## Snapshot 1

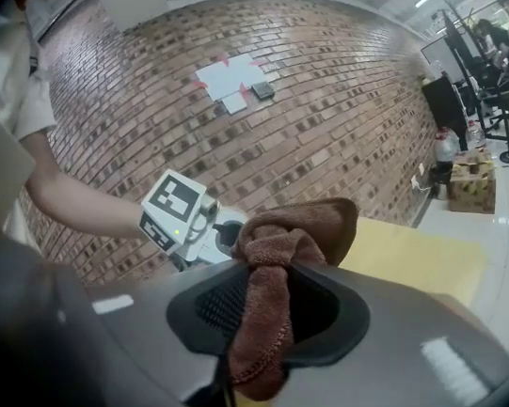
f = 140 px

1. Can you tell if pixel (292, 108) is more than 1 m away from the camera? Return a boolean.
false
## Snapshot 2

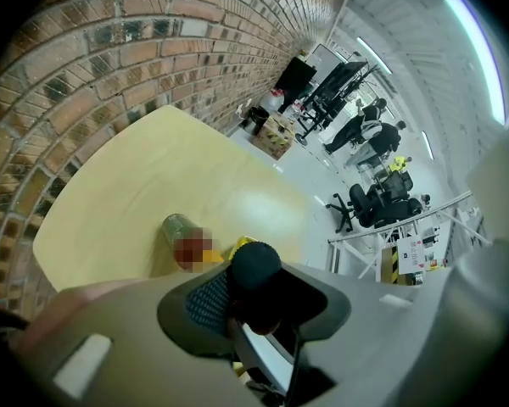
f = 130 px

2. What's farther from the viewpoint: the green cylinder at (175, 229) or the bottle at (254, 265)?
the green cylinder
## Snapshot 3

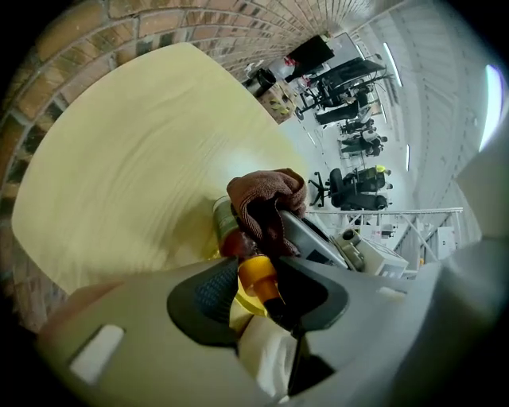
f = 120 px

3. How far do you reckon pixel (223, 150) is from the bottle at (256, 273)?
0.223 m
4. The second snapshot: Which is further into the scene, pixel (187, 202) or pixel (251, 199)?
pixel (251, 199)
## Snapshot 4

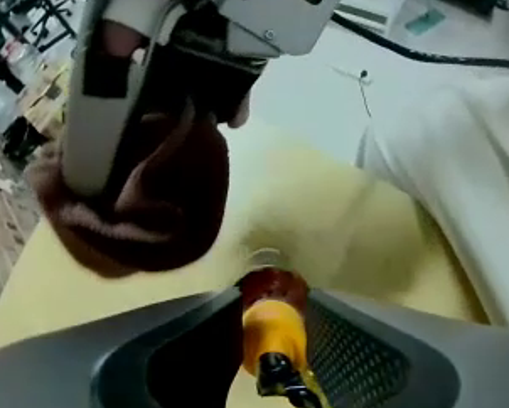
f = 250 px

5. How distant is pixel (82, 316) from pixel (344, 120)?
1.145 m
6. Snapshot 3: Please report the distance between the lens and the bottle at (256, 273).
0.081 m
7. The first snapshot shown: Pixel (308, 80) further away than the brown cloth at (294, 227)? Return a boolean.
true
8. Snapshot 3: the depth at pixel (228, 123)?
0.234 m
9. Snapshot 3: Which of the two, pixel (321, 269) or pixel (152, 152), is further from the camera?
pixel (152, 152)
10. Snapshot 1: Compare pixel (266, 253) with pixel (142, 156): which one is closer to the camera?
pixel (266, 253)
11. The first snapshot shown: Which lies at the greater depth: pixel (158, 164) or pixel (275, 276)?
pixel (158, 164)
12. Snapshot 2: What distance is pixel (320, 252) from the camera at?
1.376 m
